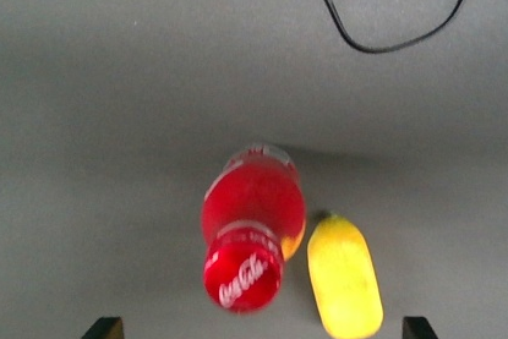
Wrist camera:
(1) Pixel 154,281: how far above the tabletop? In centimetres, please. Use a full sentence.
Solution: Measured up from the tabletop, pixel 154,281 is at 0.0 centimetres.
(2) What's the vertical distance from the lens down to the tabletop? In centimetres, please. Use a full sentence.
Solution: The camera is 33.3 centimetres above the tabletop.
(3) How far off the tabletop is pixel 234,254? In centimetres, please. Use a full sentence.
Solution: Pixel 234,254 is 15.4 centimetres above the tabletop.
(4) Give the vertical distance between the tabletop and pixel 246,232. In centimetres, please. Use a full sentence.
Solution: Measured up from the tabletop, pixel 246,232 is at 14.6 centimetres.
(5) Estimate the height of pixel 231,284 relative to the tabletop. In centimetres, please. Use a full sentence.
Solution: Pixel 231,284 is 15.6 centimetres above the tabletop.
